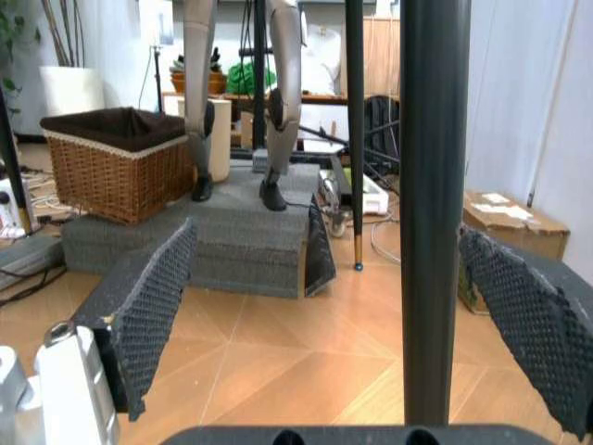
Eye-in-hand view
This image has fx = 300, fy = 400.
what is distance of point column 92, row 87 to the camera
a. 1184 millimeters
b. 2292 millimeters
b
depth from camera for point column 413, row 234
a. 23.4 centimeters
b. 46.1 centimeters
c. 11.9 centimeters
a
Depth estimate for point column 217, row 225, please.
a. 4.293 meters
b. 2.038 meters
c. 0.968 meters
c
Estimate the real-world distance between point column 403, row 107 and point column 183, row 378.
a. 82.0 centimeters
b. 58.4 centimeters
b
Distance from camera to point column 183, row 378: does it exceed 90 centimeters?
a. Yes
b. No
b
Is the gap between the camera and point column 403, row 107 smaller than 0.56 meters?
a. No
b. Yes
b
